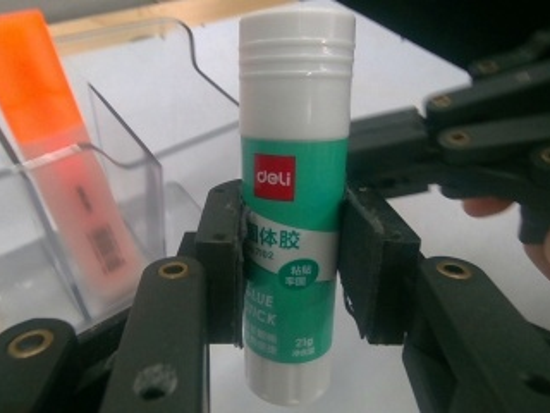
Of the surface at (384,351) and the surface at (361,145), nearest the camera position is the surface at (361,145).
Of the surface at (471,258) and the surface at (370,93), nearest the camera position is the surface at (471,258).
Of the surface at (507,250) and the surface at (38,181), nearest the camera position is the surface at (38,181).
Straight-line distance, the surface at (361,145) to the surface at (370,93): 272 millimeters.
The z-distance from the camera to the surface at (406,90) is 380 millimeters.
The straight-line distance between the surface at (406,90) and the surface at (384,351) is 278 millimeters.
